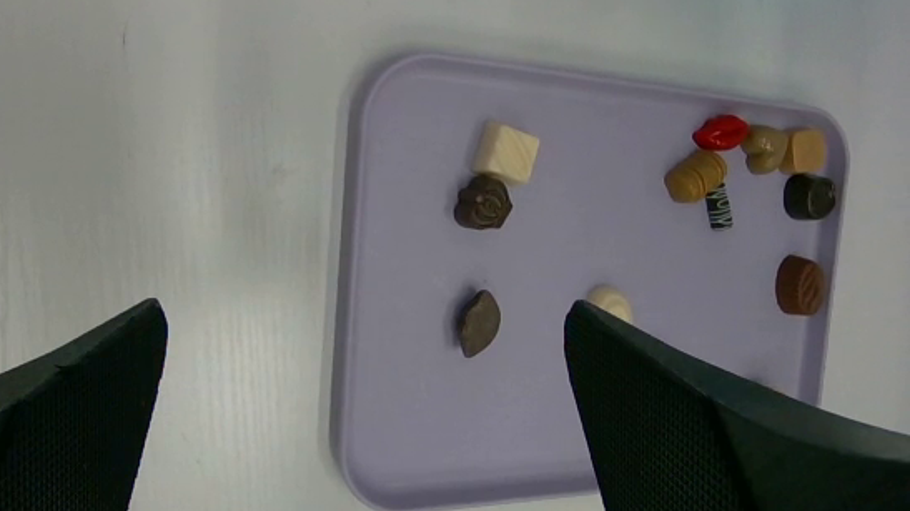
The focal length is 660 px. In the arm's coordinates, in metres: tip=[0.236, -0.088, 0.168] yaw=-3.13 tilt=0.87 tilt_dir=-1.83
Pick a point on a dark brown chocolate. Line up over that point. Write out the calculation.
Dark brown chocolate: pixel (483, 208)
Spot straight below the gripper: (263, 264)
Offset right in the image ~ 0.099 m
Offset up in the image ~ 0.026 m
Image right, in the arm's axes = (cos(yaw), sin(yaw)) = (cos(-3.13), sin(-3.13)) = (-1.000, -0.012)
Image up, in the arm's axes = (-sin(yaw), cos(yaw)) = (0.012, -1.000)
Move = offset right * image right + offset up * image up = 0.099 * (-1.000, -0.012) + 0.026 * (0.012, -1.000) = (-0.099, -0.027) m
Goal = tip + move = (0.236, -0.088) + (-0.099, -0.027) = (0.137, -0.115) m
Distance to move = sqrt((-0.099)**2 + (-0.027)**2) = 0.103 m
Lined up to begin with (within 0.02 m)? 0.103 >= 0.02, so no
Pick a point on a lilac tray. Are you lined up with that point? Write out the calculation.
Lilac tray: pixel (438, 428)
Spot straight below the gripper: (263, 264)
Offset right in the image ~ 0.087 m
Offset up in the image ~ -0.085 m
Image right, in the arm's axes = (cos(yaw), sin(yaw)) = (cos(-3.13), sin(-3.13)) = (-1.000, -0.012)
Image up, in the arm's axes = (-sin(yaw), cos(yaw)) = (0.012, -1.000)
Move = offset right * image right + offset up * image up = 0.087 * (-1.000, -0.012) + (-0.085) * (0.012, -1.000) = (-0.088, 0.084) m
Goal = tip + move = (0.236, -0.088) + (-0.088, 0.084) = (0.148, -0.004) m
Distance to move = sqrt((-0.088)**2 + 0.084**2) = 0.122 m
Lined up (within 0.02 m)? 0.122 >= 0.02, so no
